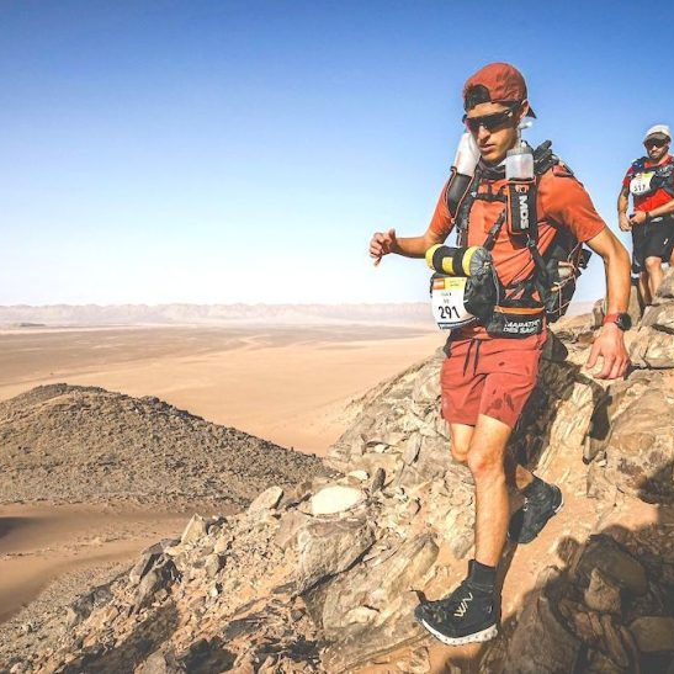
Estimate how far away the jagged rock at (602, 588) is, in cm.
260.7
